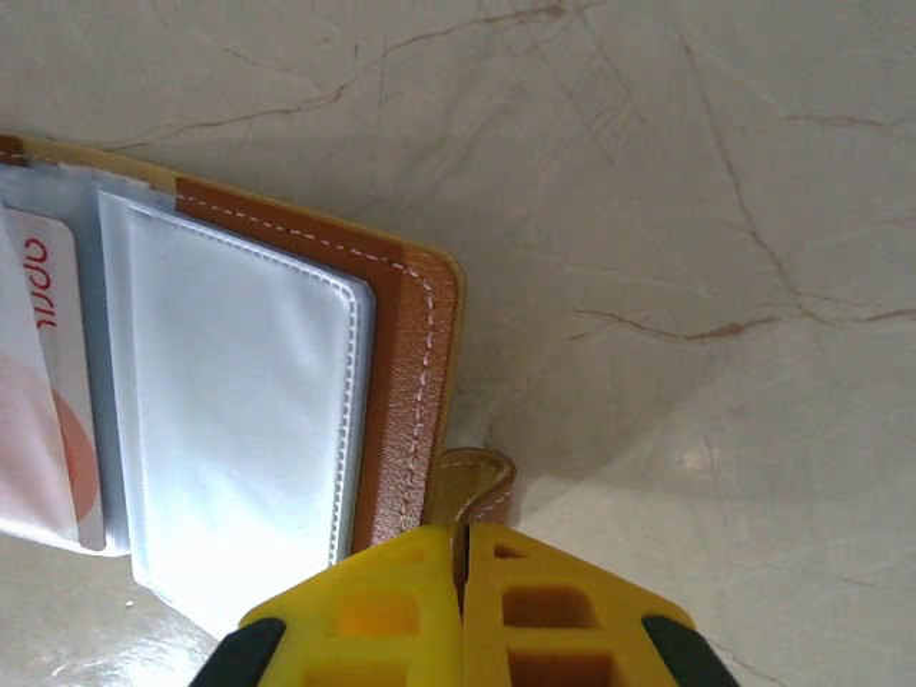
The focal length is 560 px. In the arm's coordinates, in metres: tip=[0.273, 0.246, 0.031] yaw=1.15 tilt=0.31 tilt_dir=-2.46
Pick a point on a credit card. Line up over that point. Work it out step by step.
Credit card: pixel (46, 249)
Spot straight below the gripper: (482, 504)
Error right in the picture ≈ -0.084 m
Error up in the picture ≈ 0.048 m
Picture right, in the arm's axes = (cos(yaw), sin(yaw)) = (cos(1.15), sin(1.15)) = (0.408, 0.913)
Picture up, in the arm's axes = (-sin(yaw), cos(yaw)) = (-0.913, 0.408)
Move = error right × picture right + error up × picture up = -0.084 × (0.408, 0.913) + 0.048 × (-0.913, 0.408) = (-0.078, -0.057) m
Target = tip + move = (0.273, 0.246) + (-0.078, -0.057) = (0.195, 0.189) m
Length of the move = √((-0.078)² + (-0.057)²) = 0.097 m
Lined up already (within 0.02 m)? 0.097 ≥ 0.02, so no
